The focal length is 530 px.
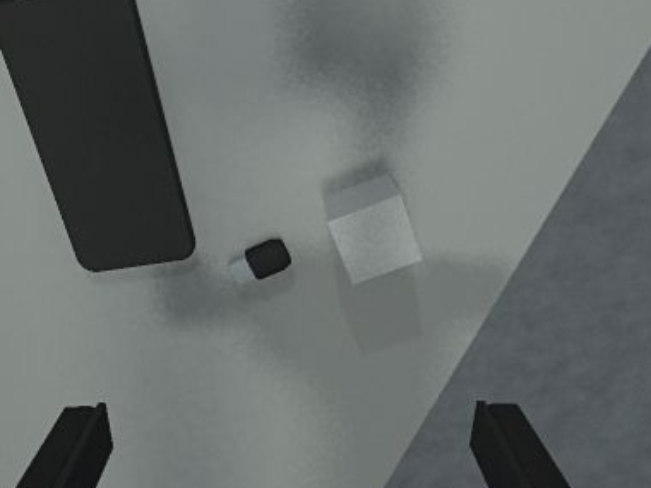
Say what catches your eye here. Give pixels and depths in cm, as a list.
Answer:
- block [370,228]: 28.2 cm
- plug [261,261]: 31.5 cm
- phone [96,122]: 28.2 cm

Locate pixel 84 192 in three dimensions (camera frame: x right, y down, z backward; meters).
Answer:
(-0.139, -0.030, -0.297)

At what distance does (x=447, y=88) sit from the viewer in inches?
11.67

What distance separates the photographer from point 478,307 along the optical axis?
0.353 m

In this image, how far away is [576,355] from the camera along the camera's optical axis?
1401 millimetres

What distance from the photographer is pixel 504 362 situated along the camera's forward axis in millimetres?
1396

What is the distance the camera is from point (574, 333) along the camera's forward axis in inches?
54.03

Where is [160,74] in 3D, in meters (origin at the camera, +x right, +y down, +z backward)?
(-0.090, -0.091, -0.283)

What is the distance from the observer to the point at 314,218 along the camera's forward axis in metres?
0.321

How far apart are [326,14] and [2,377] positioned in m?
0.321

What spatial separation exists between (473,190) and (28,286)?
0.938 feet

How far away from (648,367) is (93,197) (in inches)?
60.45

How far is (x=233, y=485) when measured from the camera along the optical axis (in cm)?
40.5

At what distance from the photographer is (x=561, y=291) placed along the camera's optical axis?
132.2 centimetres

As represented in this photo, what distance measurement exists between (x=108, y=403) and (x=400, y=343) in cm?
21.3
